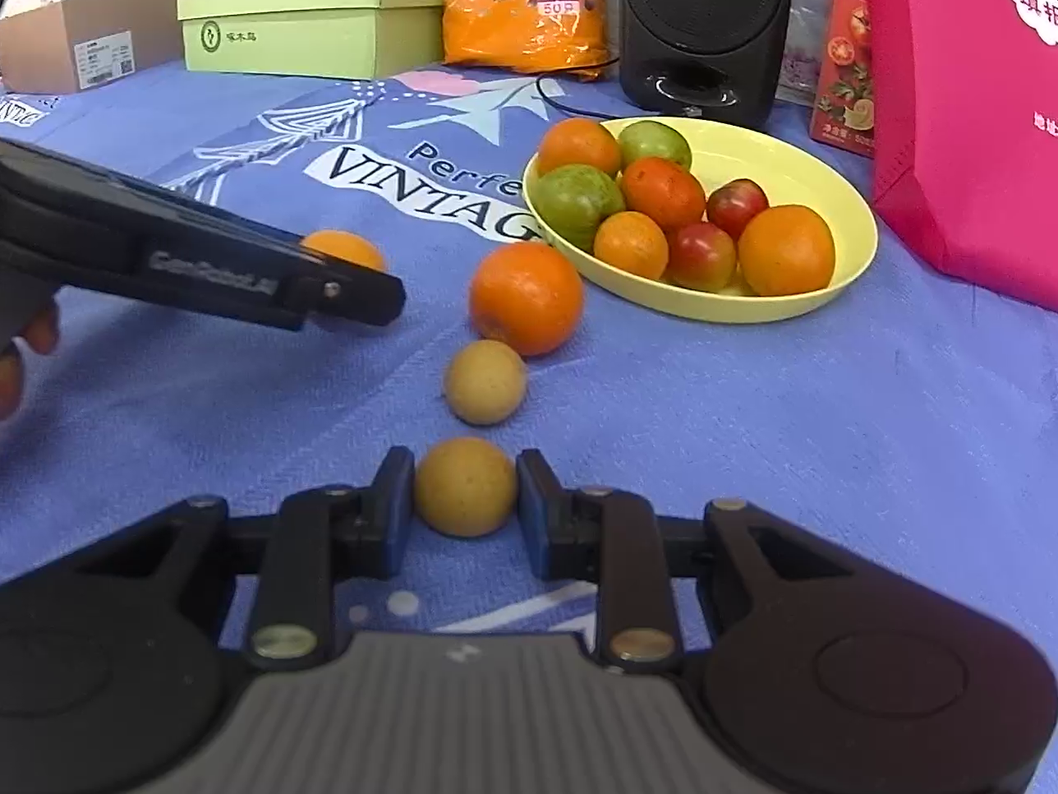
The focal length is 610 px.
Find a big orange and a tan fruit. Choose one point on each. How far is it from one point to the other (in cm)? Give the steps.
Big orange: pixel (526, 300), depth ≈ 19.8 cm
Tan fruit: pixel (466, 487), depth ≈ 12.8 cm
Gap in the image plane ≈ 4.7 cm
Depth gap = 19.8 − 12.8 = 7.0 cm
Distance = √(gap in the image plane² + depth gap²) = √(4.7² + 7.0²) = 8.4 cm
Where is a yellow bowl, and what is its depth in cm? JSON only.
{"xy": [809, 177], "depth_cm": 30.4}
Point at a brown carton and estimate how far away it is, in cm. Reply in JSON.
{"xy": [103, 37], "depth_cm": 57.6}
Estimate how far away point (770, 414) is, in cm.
18.5
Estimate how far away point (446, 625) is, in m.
0.129
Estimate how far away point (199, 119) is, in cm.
43.8
